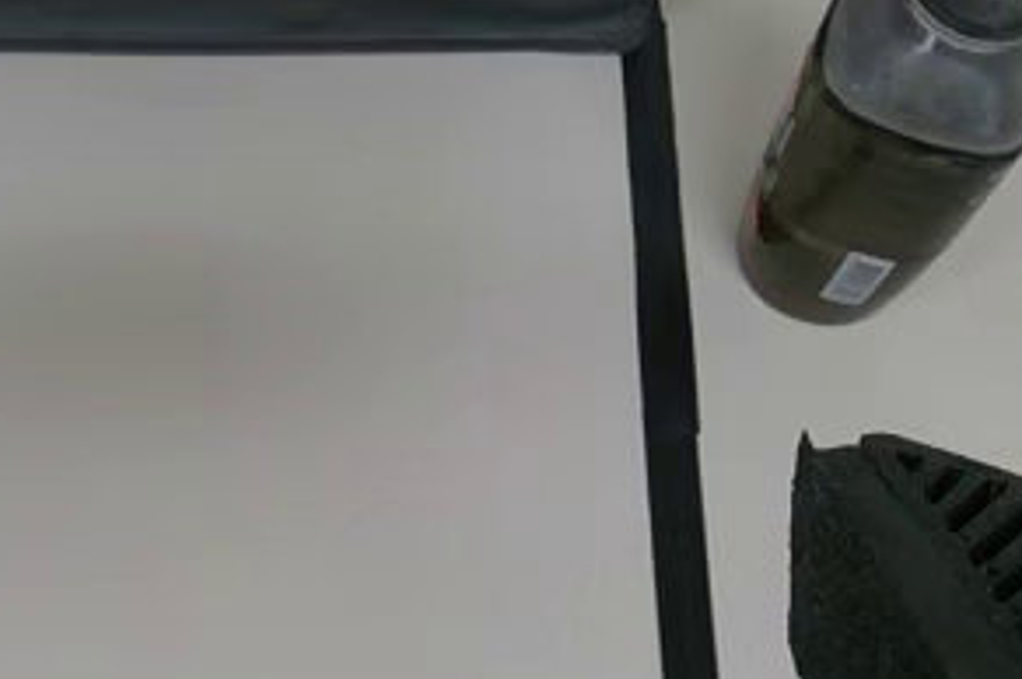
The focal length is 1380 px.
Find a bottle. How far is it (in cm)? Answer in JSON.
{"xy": [922, 92], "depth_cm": 37.8}
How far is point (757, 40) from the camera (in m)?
0.545
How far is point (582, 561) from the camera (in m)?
0.451
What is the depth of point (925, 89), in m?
0.377
